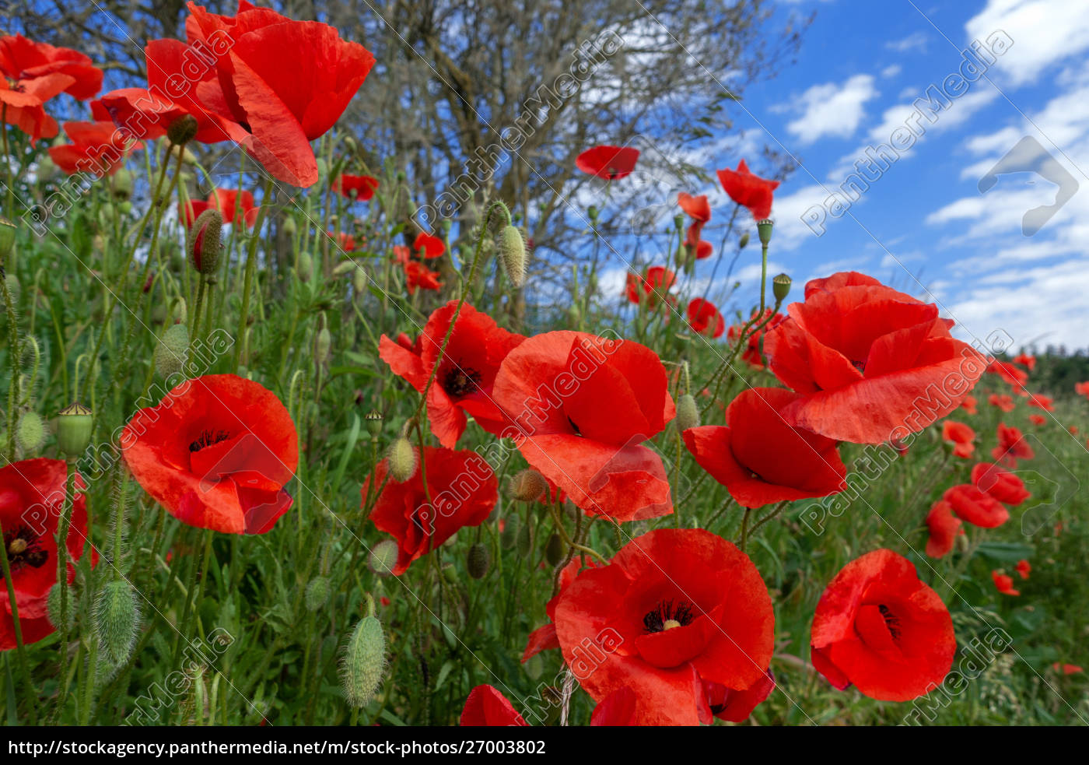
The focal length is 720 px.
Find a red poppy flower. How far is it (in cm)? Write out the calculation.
Location: (868, 361)
Edges: (764, 343), (975, 380)
Size in the image = sqrt((975 - 764)^2 + (380 - 343)^2) = 214 px
Physical size ≈ 6.5 cm
Depth = focal length * physical size / size in the image = 720 * 6.5 / 214 = 21.9 cm
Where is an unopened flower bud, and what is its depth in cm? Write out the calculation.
Location: (117, 620)
Edges: (117, 580), (117, 664)
Size in the image = 664 - 580 = 84 px
Physical size ≈ 2.3 cm
Depth = focal length * physical size / size in the image = 720 * 2.3 / 84 = 19.7 cm
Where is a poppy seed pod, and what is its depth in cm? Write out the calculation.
Location: (364, 661)
Edges: (356, 707), (373, 601)
Size in the image = sqrt((373 - 356)^2 + (707 - 601)^2) = 107 px
Physical size ≈ 3.1 cm
Depth = focal length * physical size / size in the image = 720 * 3.1 / 107 = 20.9 cm
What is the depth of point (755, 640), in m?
0.195
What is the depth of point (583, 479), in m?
0.195
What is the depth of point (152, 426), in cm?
20.9
